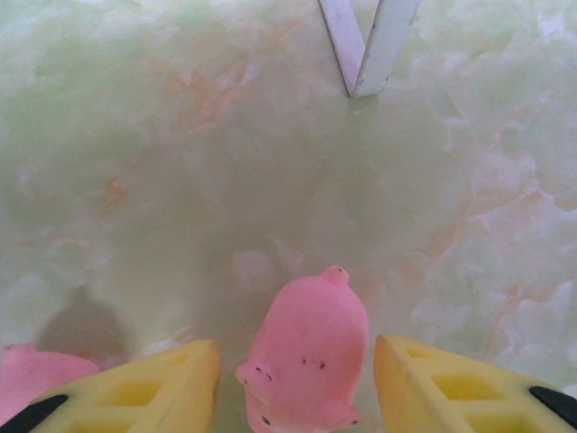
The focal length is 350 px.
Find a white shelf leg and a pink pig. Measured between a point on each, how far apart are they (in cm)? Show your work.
White shelf leg: at (367, 67), depth ≈ 11.6 cm
Pink pig: at (299, 376), depth ≈ 8.8 cm
Difference in the image plane ≈ 9.3 cm
Depth difference = 11.6 − 8.8 = 2.8 cm
Total distance = √(difference in the image plane² + depth difference²) = √(9.3² + 2.8²) = 9.7 cm
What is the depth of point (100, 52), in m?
0.14
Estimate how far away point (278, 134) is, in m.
0.13
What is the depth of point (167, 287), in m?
0.12
